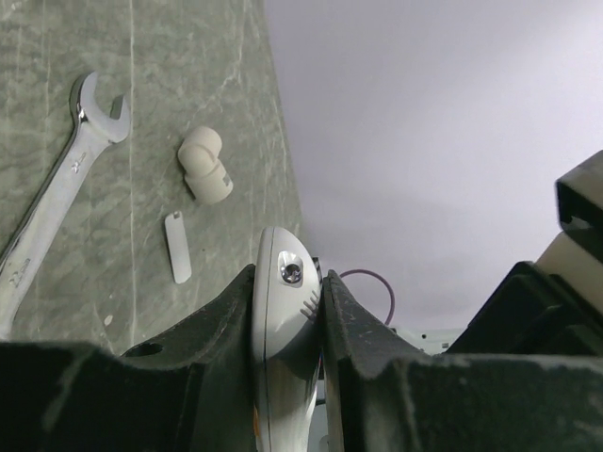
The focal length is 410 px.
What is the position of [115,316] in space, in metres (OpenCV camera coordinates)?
(-0.127, 0.062, 0.279)

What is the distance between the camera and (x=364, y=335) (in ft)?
0.28

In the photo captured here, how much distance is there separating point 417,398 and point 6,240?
24.0 cm

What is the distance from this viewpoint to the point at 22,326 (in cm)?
21.4

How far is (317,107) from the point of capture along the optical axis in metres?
0.74

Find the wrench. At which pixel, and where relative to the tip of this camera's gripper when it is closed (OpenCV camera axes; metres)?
(44, 217), offset (-0.142, -0.023, 0.081)

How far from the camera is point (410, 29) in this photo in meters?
0.67

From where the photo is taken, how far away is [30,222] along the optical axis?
0.22 m

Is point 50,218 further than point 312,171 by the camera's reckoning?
No

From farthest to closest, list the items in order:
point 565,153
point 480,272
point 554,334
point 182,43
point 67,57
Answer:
1. point 480,272
2. point 565,153
3. point 182,43
4. point 67,57
5. point 554,334

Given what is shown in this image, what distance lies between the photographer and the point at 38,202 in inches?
8.92

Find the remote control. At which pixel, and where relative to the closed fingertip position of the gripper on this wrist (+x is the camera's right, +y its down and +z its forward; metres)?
(286, 315), offset (-0.001, 0.005, -0.044)

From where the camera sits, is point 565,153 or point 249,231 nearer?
point 249,231

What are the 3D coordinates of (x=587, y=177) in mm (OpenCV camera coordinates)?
(110, -19, 152)

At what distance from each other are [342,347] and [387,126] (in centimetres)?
68.5

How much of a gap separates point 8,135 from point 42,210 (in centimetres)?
4.3

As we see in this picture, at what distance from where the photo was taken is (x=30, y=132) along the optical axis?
234mm

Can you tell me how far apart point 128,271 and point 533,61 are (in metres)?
0.68

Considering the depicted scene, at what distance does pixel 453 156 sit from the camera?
0.71 meters
